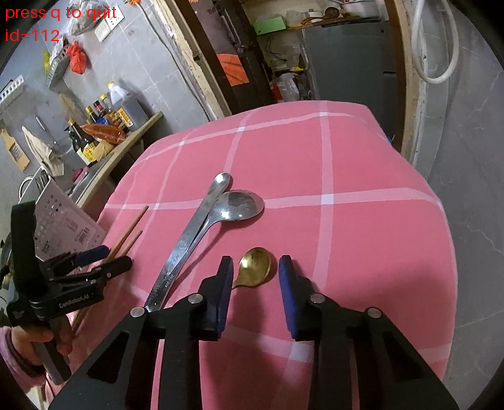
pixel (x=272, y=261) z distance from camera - 122 millimetres.
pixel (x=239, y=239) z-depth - 145 millimetres.
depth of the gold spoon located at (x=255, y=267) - 120 millimetres.
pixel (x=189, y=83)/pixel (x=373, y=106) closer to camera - Pixel (x=189, y=83).
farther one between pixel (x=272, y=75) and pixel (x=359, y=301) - Pixel (x=272, y=75).
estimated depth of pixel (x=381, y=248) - 95 millimetres.
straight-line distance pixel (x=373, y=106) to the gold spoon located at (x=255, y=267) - 1035 millimetres.
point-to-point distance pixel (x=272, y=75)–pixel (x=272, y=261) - 1628 millimetres.
